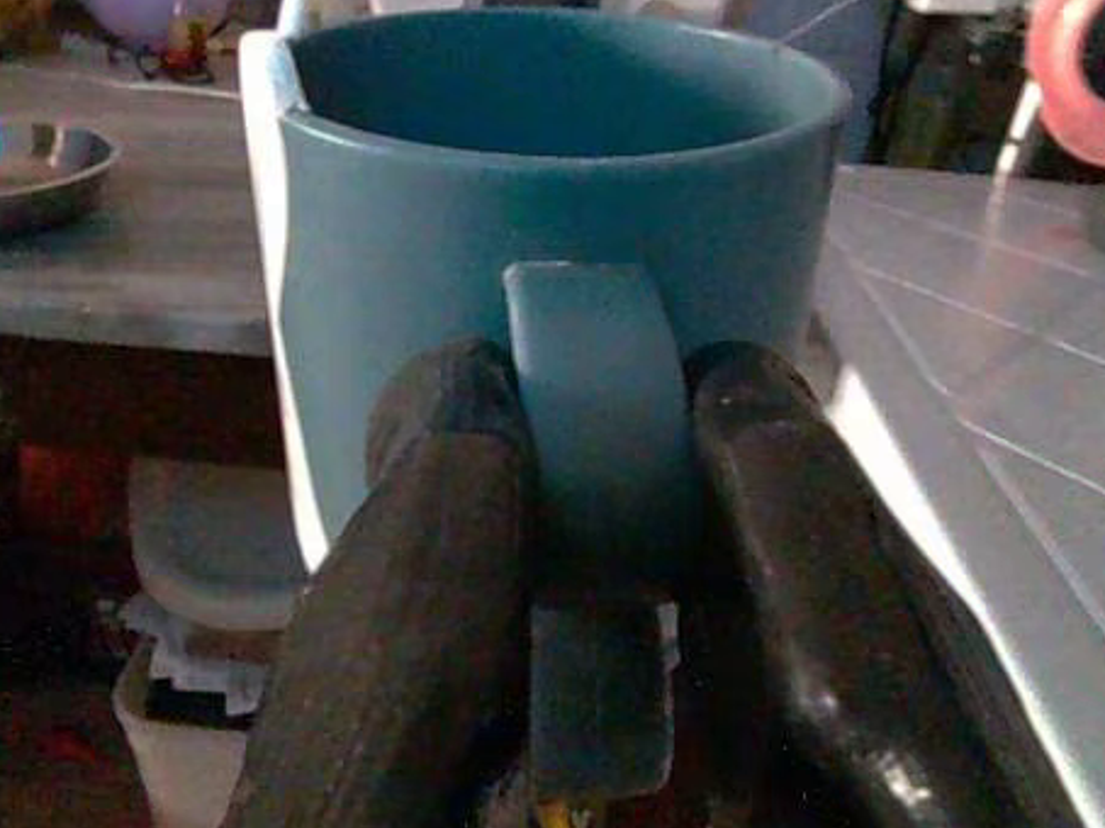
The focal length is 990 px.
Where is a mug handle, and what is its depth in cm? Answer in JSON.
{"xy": [597, 354], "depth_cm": 8.5}
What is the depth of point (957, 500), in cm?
26.6
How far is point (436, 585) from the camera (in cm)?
6.1
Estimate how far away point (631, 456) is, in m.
0.079
